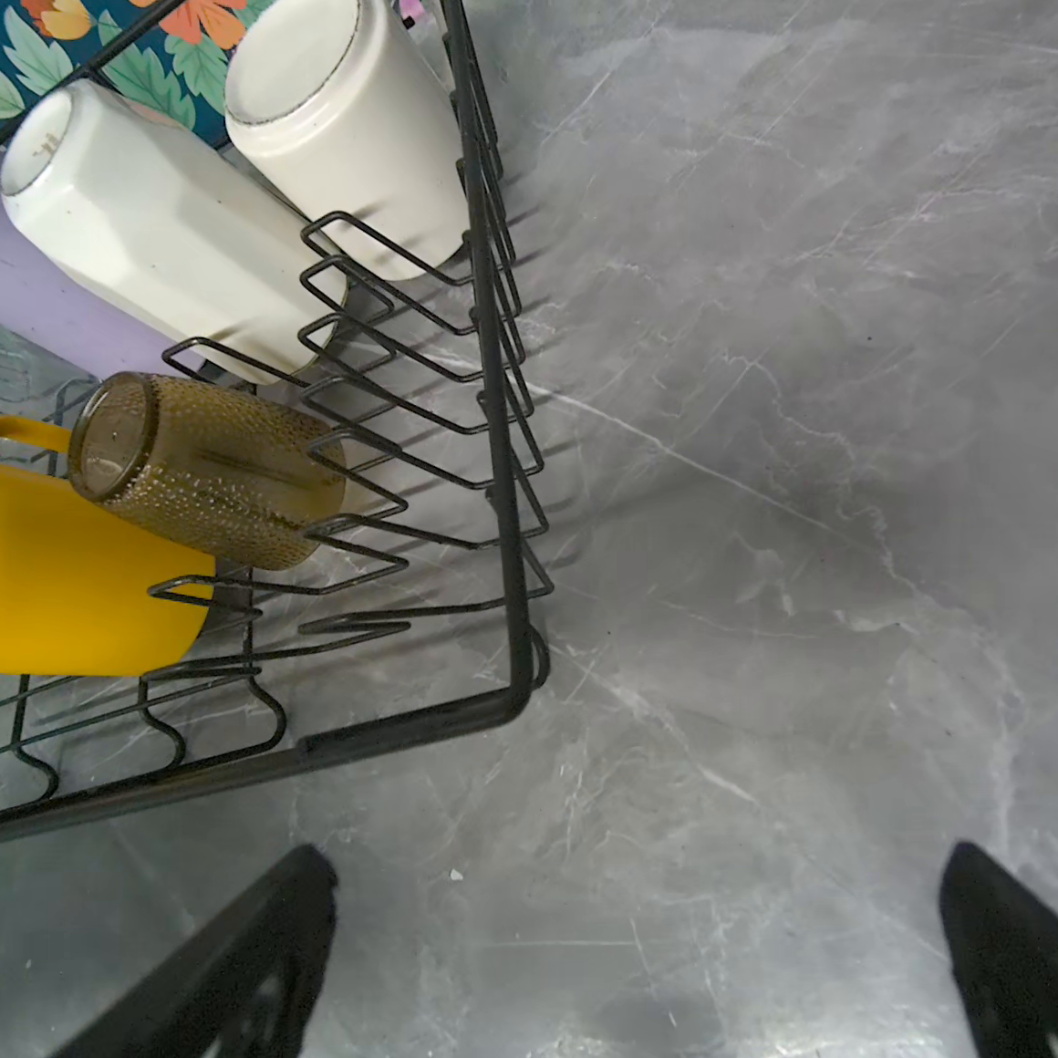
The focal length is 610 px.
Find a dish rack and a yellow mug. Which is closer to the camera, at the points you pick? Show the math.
Dish rack: at (385, 340), depth: about 30.3 cm
Yellow mug: at (2, 579), depth: about 23.6 cm
Comparison: 23.6 < 30.3
Closer: yellow mug
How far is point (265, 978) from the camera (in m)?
0.09
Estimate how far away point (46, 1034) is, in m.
0.32
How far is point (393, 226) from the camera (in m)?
0.27
